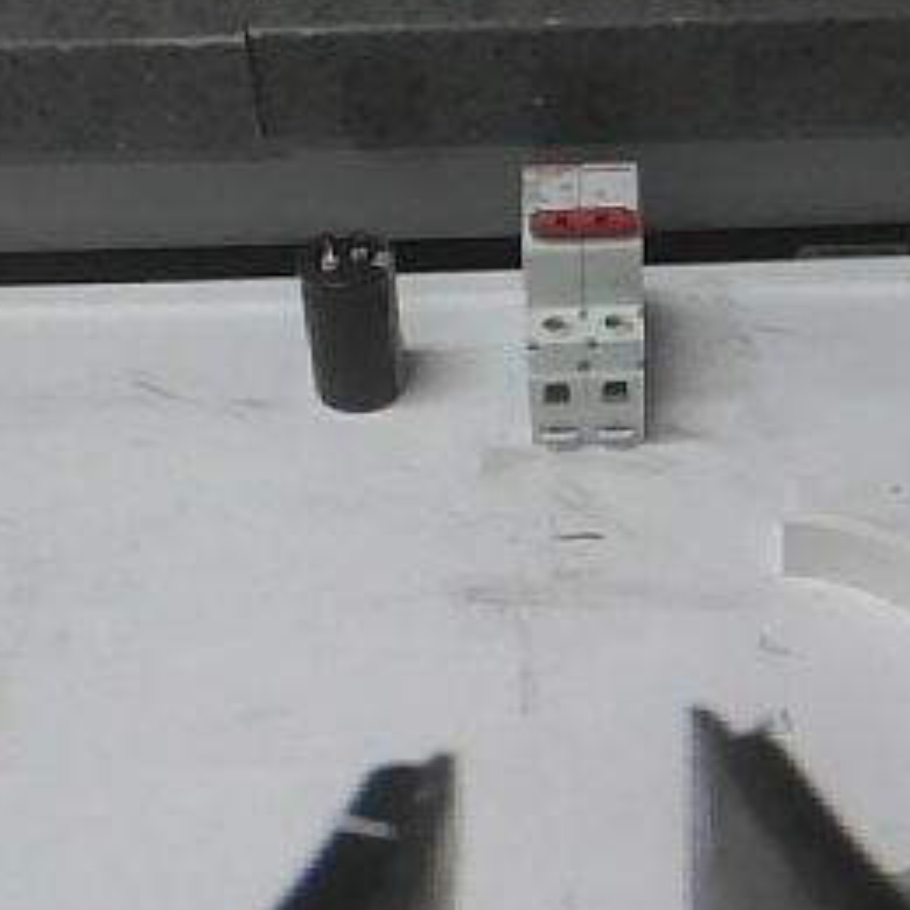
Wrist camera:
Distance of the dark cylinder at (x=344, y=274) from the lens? 513 mm
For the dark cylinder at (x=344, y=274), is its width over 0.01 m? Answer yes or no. yes
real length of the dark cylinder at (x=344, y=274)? 56 mm
